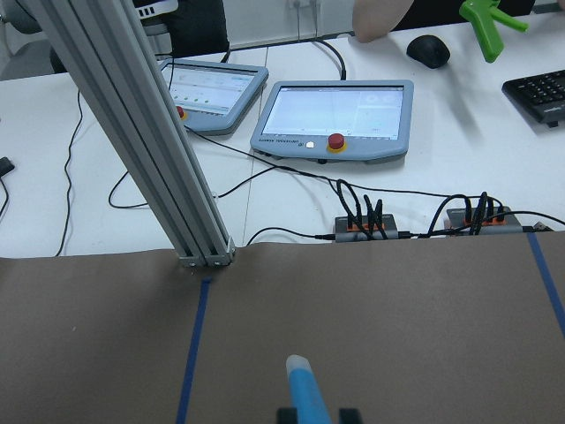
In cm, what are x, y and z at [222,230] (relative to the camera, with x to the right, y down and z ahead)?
(-7.2, 2.3, 48.4)

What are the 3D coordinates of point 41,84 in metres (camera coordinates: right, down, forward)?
(-0.683, -0.358, 1.152)

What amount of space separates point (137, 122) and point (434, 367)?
375mm

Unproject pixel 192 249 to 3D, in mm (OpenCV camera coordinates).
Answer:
(-104, 45, 474)

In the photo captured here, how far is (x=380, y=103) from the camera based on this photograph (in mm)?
846

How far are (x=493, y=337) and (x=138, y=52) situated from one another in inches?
17.26

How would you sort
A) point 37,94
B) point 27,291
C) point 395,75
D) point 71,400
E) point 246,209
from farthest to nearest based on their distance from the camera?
1. point 37,94
2. point 395,75
3. point 246,209
4. point 27,291
5. point 71,400

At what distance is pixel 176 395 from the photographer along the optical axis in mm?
428

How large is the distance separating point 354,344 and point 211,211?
0.214 metres

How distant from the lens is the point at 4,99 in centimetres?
111.9

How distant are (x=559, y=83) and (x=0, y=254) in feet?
3.659

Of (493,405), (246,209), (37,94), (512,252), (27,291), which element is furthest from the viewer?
(37,94)

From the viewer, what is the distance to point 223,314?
1.589 feet

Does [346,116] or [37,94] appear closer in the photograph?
[346,116]

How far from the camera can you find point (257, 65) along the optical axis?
3.524 ft

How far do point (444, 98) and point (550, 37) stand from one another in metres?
0.377

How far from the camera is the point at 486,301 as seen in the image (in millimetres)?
459

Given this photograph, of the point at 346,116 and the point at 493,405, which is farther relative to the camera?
the point at 346,116

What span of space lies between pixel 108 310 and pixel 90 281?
0.192 feet

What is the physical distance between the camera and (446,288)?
0.476 metres

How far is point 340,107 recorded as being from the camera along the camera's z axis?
856 mm

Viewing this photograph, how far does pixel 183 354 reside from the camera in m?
0.457

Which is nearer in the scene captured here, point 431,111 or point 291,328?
point 291,328
